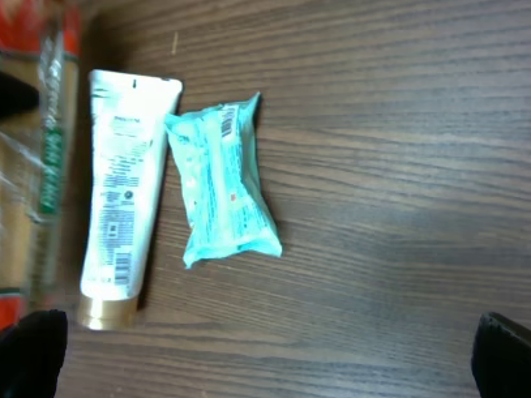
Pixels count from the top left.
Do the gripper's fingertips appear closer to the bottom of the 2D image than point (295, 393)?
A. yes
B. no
B.

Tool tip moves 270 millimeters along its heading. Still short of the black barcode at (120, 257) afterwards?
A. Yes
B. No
B.

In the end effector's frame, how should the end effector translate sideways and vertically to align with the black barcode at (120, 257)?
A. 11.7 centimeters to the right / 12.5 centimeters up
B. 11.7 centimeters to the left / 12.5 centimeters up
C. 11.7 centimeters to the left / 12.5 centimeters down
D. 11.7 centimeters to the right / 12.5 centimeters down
C.

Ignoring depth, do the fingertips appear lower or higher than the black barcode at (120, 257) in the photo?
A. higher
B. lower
B.

